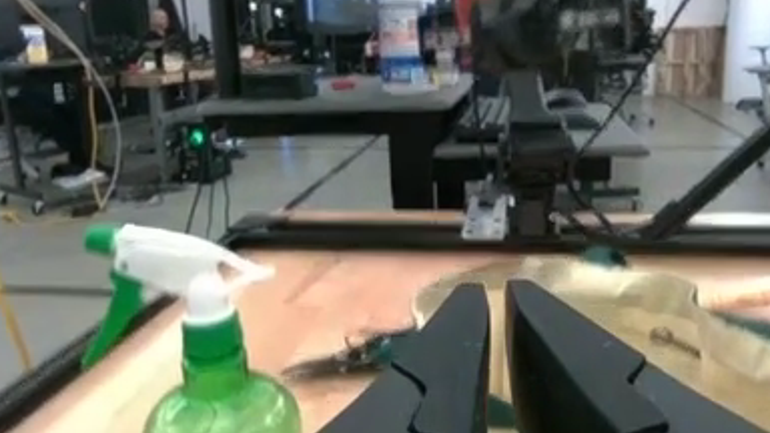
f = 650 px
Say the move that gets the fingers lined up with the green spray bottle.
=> 4.2 inches left, then 5.8 inches down.
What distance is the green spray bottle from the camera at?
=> About 12.2 inches.
